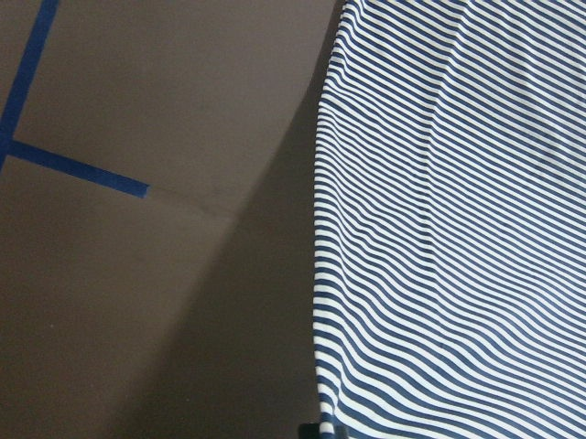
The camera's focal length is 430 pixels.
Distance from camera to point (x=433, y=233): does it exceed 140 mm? yes
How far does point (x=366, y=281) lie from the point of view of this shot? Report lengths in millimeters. 273 mm
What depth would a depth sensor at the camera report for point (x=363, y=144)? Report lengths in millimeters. 295 mm
